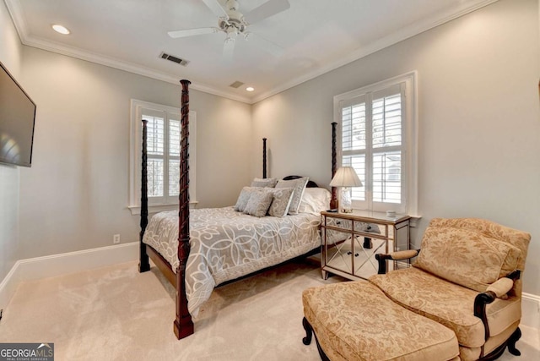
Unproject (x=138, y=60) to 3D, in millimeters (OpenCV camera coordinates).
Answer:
(-1871, -1708, 3301)

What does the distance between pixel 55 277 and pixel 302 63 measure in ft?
14.1

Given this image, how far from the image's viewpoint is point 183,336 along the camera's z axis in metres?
1.78

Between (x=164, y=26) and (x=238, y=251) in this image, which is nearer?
(x=238, y=251)

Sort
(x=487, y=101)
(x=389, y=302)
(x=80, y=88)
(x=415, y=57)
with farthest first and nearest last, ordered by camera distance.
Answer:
(x=80, y=88) → (x=415, y=57) → (x=487, y=101) → (x=389, y=302)

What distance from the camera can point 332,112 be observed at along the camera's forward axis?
3375 millimetres

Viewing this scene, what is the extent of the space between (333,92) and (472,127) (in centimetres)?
171

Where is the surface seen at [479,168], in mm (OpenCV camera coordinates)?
(1958, -110, 2162)

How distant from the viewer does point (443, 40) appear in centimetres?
237

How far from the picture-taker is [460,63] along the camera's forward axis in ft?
7.45

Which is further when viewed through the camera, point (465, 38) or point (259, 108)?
point (259, 108)

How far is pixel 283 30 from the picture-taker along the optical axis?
263 centimetres

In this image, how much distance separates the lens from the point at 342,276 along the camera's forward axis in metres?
2.68

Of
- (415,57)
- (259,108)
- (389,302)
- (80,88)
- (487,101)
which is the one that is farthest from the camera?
(259,108)

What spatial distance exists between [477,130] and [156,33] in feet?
11.6

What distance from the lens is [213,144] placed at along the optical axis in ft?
14.1

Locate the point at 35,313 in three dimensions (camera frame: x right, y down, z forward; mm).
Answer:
(-2100, 1184, 2068)

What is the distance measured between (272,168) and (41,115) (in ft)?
10.7

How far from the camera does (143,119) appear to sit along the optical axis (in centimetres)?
350

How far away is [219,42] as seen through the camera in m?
2.87

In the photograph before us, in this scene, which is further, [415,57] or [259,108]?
[259,108]

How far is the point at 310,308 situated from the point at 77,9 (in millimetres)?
3444

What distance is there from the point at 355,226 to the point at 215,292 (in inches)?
66.0
